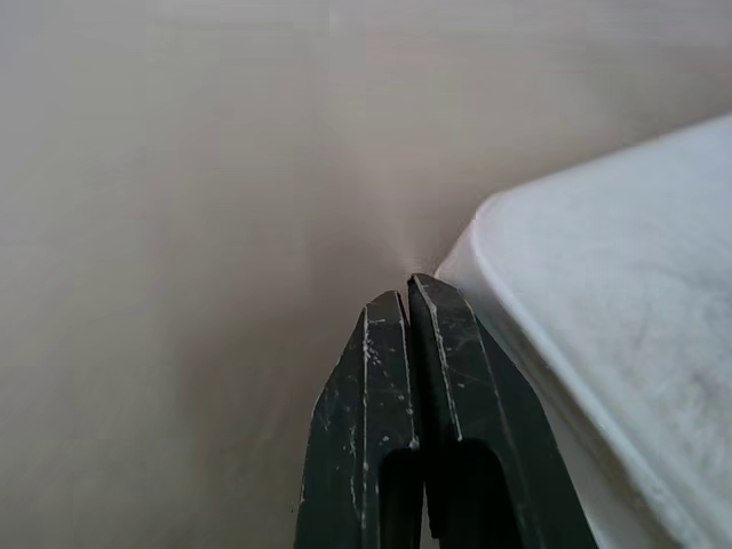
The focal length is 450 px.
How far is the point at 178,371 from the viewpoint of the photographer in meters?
0.100

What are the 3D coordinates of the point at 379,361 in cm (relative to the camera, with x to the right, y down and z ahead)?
(0.2, 1.3, 6.8)

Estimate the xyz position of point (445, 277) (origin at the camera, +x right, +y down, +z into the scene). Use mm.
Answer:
(17, 0, 100)

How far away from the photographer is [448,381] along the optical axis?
0.063 m

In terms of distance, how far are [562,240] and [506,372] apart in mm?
52

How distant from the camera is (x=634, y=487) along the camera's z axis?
7.0 cm

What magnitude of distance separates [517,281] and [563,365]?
0.83 inches

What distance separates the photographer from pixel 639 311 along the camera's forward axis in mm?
96

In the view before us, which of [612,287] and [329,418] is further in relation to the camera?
[612,287]

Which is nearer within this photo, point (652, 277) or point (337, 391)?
point (337, 391)

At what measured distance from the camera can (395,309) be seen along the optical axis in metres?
0.079

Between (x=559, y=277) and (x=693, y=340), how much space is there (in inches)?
1.18

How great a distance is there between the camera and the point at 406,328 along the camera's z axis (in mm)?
76

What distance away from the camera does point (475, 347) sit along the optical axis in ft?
0.224

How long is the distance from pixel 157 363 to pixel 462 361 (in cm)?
7.0

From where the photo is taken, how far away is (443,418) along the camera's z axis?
0.060 m

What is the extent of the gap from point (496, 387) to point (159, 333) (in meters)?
0.079

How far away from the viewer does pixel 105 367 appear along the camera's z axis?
0.097 m

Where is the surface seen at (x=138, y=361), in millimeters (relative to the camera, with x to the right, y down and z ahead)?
(-51, 19, 100)

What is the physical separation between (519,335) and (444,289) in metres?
0.017

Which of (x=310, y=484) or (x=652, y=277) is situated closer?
(x=310, y=484)
